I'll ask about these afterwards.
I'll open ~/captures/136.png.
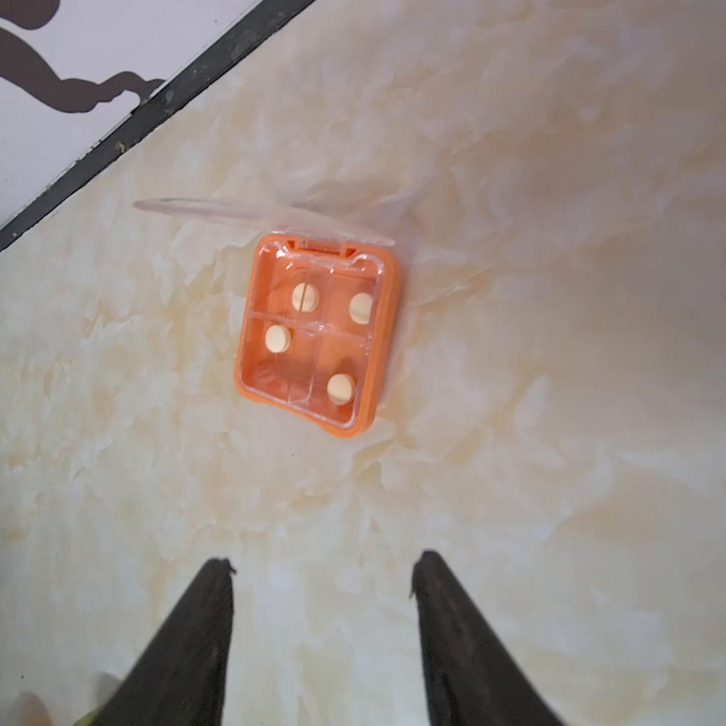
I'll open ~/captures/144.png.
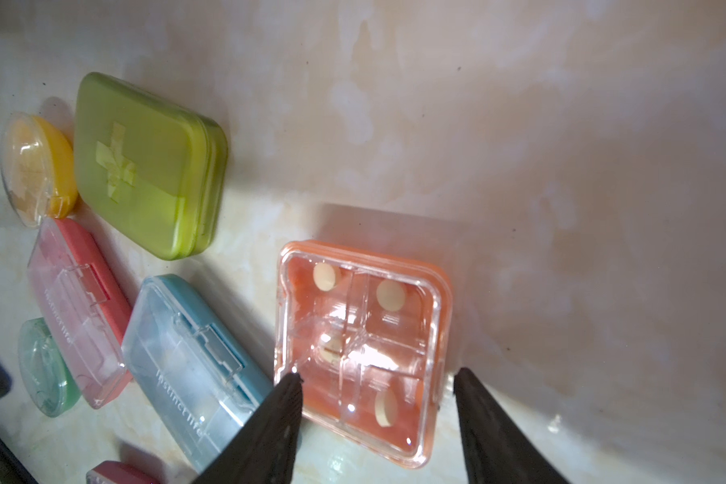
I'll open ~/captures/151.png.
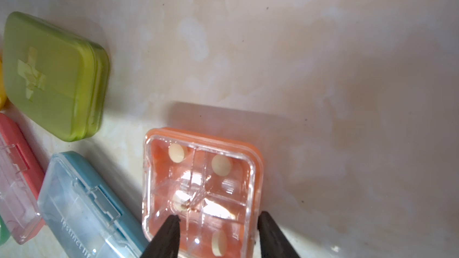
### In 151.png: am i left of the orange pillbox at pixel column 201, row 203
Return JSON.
{"result": false}

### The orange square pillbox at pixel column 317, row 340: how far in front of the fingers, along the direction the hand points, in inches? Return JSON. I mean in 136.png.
{"result_in": 4}

